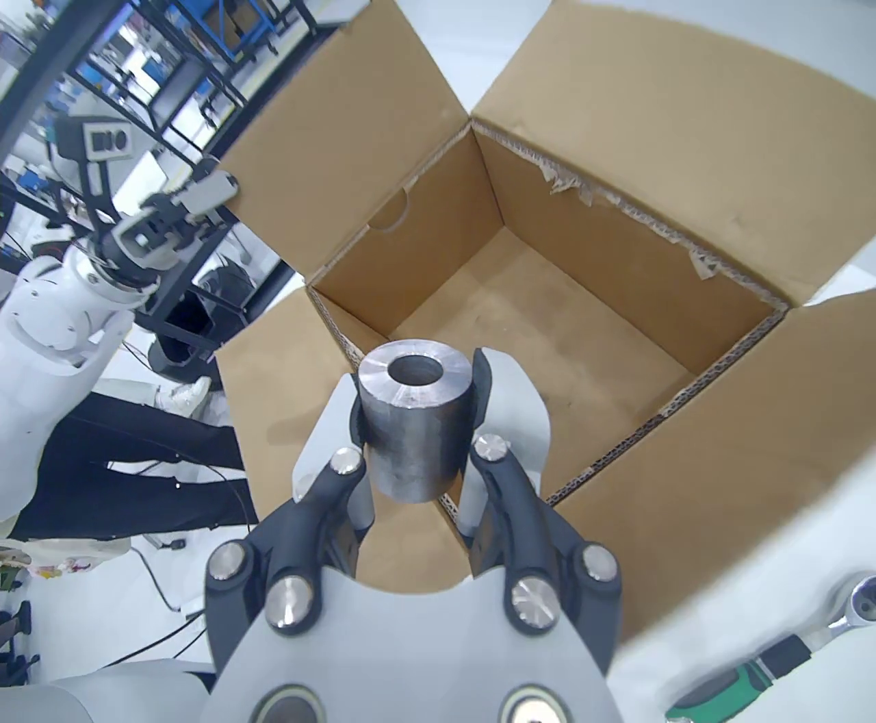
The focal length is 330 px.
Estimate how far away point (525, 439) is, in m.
0.089
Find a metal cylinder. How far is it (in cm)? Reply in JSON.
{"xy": [412, 430], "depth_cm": 10.1}
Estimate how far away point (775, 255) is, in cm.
17.8
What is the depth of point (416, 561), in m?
0.213
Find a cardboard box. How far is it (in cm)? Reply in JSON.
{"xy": [634, 217], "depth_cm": 23.4}
